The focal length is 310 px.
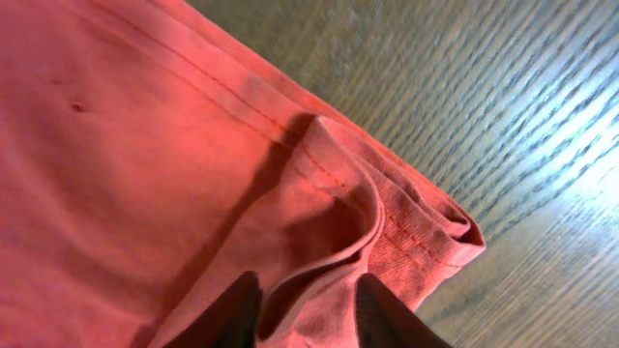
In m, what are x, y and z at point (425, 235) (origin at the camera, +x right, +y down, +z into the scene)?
(0.034, 0.018, 0.091)

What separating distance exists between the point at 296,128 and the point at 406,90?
3.7cm

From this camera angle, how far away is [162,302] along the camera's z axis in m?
0.127

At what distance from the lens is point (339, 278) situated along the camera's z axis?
0.096 m

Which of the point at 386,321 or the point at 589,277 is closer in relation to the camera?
the point at 386,321

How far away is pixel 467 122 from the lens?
0.326ft

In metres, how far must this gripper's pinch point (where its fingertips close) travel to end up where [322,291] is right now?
0.006

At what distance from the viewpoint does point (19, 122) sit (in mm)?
113

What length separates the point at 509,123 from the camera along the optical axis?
9.8 cm

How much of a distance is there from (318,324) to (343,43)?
0.092m

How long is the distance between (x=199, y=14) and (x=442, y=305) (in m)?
0.133

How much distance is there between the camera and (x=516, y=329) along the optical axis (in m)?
0.117

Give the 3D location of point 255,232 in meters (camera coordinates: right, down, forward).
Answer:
(-0.017, 0.020, 0.106)

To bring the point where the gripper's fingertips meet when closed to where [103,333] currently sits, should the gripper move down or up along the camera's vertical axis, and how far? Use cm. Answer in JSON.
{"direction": "down", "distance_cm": 3.4}

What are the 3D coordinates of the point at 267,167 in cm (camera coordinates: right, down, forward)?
(-1.4, -0.2, 10.9)

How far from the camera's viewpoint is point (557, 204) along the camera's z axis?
104 mm

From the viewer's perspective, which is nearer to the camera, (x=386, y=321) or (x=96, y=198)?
(x=386, y=321)

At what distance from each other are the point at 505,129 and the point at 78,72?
143mm

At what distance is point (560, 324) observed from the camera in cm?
11.5

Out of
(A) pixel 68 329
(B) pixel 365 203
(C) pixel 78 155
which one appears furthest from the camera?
(A) pixel 68 329

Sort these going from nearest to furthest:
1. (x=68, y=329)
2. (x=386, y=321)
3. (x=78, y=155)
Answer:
(x=386, y=321), (x=78, y=155), (x=68, y=329)

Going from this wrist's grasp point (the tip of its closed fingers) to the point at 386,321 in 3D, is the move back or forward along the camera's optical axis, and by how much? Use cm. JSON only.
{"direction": "back", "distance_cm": 3.1}

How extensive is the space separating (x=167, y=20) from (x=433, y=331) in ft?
0.478

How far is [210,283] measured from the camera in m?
0.113

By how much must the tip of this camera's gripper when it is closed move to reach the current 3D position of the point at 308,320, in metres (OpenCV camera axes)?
(0.001, 0.014, 0.008)

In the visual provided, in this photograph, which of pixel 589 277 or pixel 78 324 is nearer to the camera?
pixel 589 277

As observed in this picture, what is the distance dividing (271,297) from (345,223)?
0.110 feet
